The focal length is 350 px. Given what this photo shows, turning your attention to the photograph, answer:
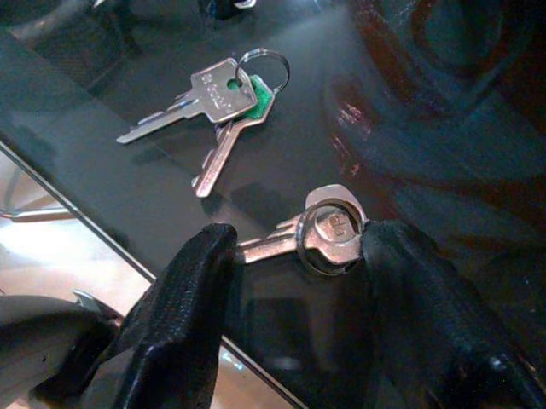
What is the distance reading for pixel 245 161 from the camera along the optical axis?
12.5 centimetres

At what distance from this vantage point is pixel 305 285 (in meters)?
0.107

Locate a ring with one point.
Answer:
[328, 231]

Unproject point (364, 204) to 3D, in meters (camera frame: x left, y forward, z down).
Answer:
(-0.033, 0.124, 0.001)

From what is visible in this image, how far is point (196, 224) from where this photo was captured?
0.115 metres

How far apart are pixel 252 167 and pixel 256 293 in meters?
0.045

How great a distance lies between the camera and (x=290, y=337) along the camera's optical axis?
10.2 cm

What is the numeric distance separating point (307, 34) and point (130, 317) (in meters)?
0.126

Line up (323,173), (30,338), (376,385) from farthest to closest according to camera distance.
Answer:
(30,338)
(323,173)
(376,385)

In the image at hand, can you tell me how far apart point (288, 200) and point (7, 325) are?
0.289 m

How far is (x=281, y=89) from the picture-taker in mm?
131

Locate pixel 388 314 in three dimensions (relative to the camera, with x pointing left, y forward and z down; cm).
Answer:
(-2.8, 8.2, 2.7)

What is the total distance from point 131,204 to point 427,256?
9.3 centimetres

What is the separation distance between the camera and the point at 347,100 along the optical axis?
0.135 m

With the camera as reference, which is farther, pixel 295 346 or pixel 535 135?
pixel 535 135

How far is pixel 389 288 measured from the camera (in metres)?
0.083

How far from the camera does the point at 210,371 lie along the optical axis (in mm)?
76

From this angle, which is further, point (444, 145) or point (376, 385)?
point (444, 145)
